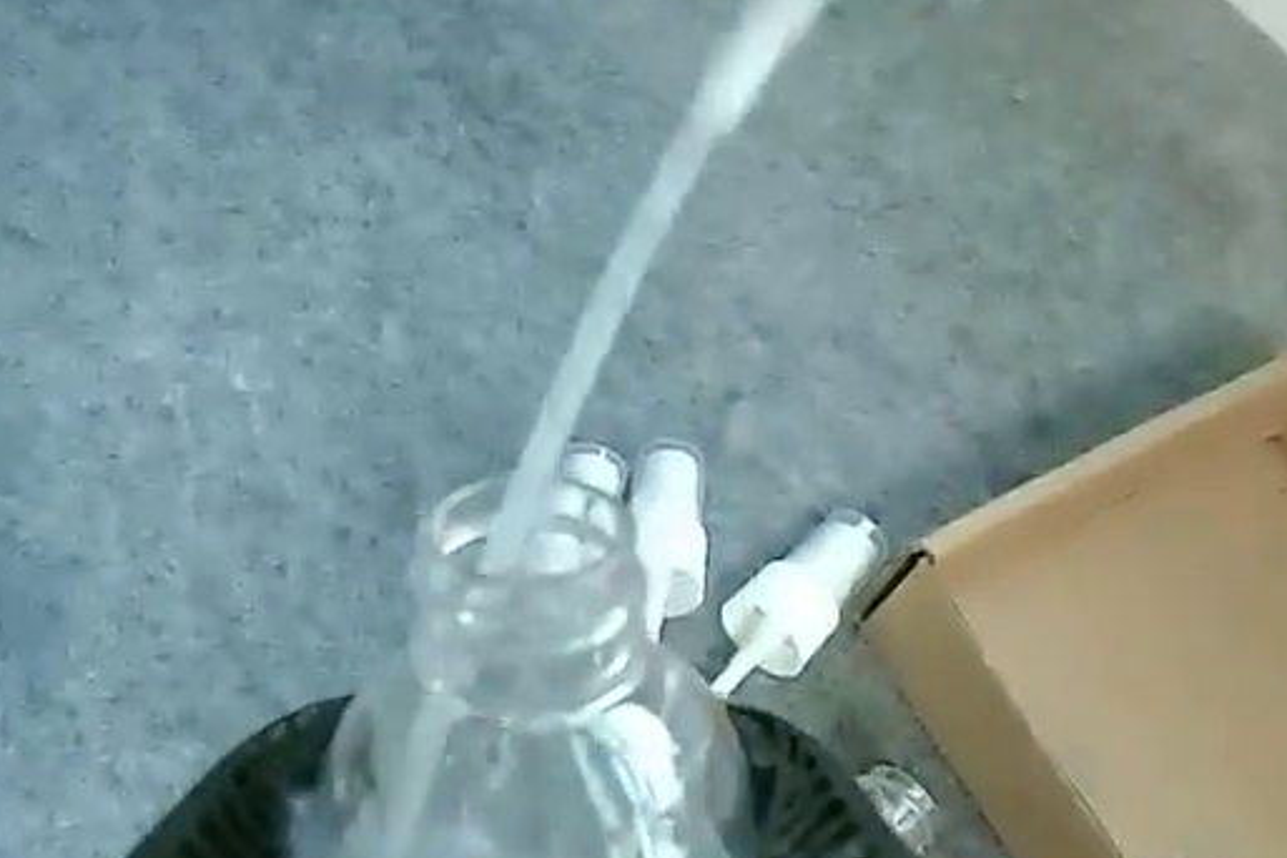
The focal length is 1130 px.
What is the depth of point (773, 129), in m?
0.352
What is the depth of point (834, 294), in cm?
32.3
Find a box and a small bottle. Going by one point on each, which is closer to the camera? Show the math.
Box: at (1117, 646), depth ≈ 28.0 cm
Small bottle: at (906, 801), depth ≈ 25.2 cm
Compare the depths: 25.2 < 28.0
Answer: small bottle
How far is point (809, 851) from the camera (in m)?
0.099
